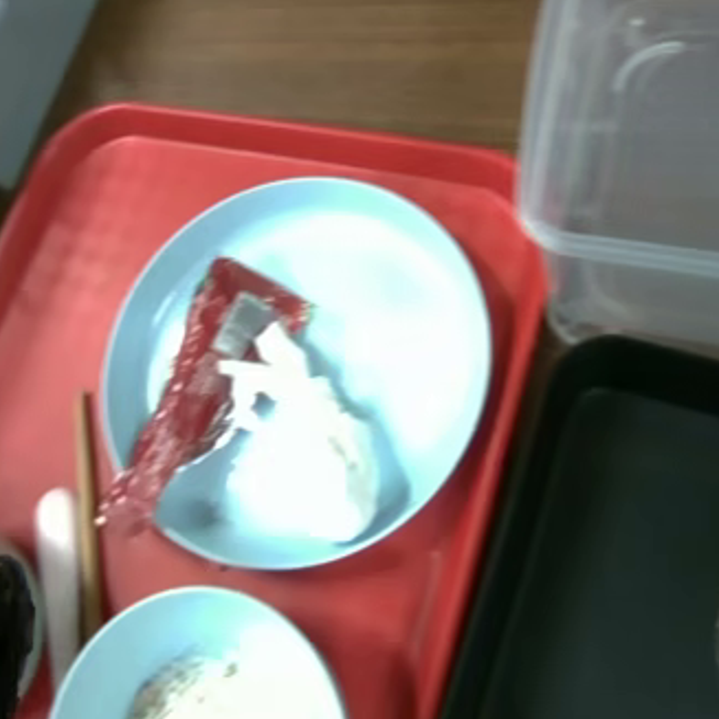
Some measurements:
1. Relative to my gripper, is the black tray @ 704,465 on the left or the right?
right
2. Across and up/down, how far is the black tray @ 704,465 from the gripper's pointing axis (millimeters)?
right: 132, then down: 96
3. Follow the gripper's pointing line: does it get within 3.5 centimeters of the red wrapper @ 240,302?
no
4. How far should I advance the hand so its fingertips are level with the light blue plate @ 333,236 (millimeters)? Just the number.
271
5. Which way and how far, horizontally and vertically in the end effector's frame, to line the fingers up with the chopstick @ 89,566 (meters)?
left: 0.133, then down: 0.164
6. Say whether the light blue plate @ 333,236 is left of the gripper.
yes
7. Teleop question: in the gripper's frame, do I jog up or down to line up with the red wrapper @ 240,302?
down
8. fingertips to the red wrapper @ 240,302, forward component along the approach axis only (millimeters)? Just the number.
239
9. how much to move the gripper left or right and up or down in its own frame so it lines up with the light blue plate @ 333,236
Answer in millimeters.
left: 22, then down: 33
